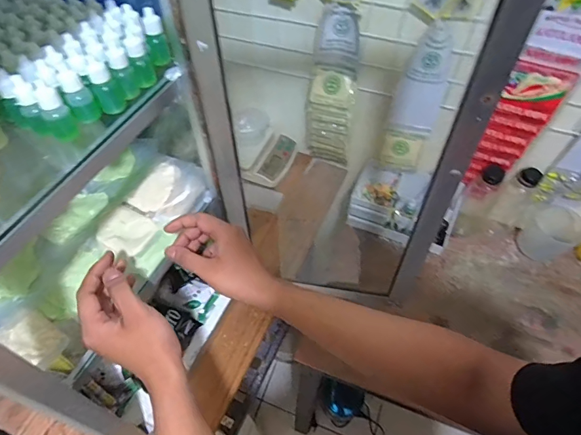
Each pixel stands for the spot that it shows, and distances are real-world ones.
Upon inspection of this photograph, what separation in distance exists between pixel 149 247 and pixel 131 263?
0.032 m

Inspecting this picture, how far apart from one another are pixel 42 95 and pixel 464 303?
0.827 metres

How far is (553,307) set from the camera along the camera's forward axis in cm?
84.4

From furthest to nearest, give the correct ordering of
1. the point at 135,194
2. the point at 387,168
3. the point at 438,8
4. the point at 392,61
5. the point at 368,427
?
the point at 368,427 → the point at 387,168 → the point at 392,61 → the point at 438,8 → the point at 135,194

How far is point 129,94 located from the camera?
391 millimetres

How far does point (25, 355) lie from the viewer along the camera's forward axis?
0.437 m

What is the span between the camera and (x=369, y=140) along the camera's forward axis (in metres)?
0.918

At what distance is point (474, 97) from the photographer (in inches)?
14.86

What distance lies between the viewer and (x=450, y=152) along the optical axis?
1.427 ft

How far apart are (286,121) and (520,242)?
623 mm

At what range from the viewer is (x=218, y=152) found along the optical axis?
485mm

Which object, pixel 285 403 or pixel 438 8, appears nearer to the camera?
pixel 438 8

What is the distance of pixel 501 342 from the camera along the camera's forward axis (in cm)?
80.2

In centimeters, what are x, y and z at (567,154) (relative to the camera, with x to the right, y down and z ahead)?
(52.5, -11.9, 78.9)

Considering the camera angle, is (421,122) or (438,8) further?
(421,122)

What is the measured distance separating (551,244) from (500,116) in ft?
1.193

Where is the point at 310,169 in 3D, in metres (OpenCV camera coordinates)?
(0.047, -0.120, 0.992)

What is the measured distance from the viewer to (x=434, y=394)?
412mm

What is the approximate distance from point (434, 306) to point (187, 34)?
0.718 metres

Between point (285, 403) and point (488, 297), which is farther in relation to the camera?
point (285, 403)

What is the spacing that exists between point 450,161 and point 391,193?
488 mm

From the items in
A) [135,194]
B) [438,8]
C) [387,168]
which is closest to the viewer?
[135,194]

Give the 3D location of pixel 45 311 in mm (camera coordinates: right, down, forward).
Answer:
(-291, 111, 456)
